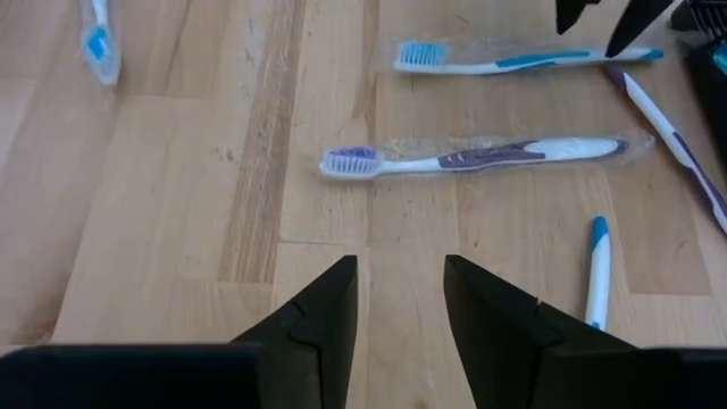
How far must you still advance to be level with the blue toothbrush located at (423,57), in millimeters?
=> 150 mm
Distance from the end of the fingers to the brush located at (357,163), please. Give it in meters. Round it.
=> 0.09 m
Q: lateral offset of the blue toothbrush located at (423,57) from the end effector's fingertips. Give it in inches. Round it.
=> 1 in right
